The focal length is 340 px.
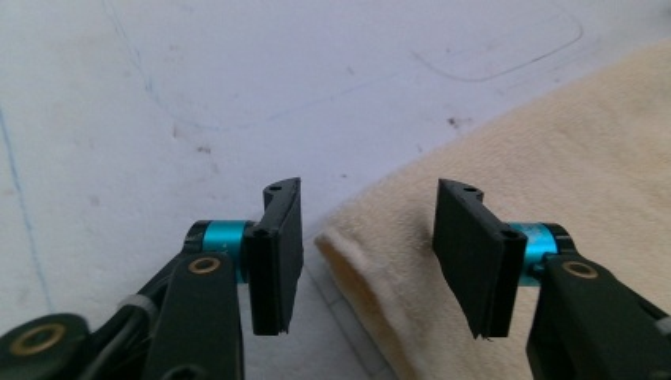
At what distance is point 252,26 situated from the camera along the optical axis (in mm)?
185

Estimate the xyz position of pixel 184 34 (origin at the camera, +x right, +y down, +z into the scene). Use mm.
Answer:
(-77, -79, 174)

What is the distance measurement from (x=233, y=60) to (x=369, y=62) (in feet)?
0.229

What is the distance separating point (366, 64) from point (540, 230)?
0.129 m

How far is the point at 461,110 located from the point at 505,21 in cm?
10.6

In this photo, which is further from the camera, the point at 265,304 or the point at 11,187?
the point at 11,187

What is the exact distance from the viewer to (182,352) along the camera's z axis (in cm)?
4.9

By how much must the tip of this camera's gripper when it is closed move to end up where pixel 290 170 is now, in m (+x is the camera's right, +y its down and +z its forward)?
(-0.028, -0.015, 0.024)

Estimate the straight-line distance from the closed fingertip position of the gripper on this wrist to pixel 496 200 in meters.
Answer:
0.054

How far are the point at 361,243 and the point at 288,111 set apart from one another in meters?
0.082

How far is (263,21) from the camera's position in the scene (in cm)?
18.9

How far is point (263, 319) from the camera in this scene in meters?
0.073

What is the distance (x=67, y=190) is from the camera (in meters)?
0.119

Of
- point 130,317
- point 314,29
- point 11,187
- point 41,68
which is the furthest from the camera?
point 314,29

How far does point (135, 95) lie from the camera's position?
0.481 feet

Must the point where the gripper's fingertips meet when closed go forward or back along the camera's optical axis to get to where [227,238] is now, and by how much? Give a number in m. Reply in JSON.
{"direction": "back", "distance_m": 0.036}

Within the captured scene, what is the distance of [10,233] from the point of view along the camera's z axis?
0.109 meters

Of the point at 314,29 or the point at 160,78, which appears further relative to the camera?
the point at 314,29

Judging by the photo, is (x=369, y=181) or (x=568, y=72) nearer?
(x=369, y=181)

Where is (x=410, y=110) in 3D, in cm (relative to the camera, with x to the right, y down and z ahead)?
(3.6, -3.9, 16.7)

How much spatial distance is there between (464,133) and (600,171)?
6.2 centimetres

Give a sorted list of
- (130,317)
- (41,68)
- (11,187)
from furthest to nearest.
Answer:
(41,68) → (11,187) → (130,317)

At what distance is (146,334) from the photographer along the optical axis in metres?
0.061

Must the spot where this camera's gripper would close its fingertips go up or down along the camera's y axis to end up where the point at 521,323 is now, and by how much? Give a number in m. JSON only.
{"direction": "down", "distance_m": 0.030}

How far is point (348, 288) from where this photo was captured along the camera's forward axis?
0.323 feet

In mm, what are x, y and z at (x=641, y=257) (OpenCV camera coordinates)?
(119, 26, 133)
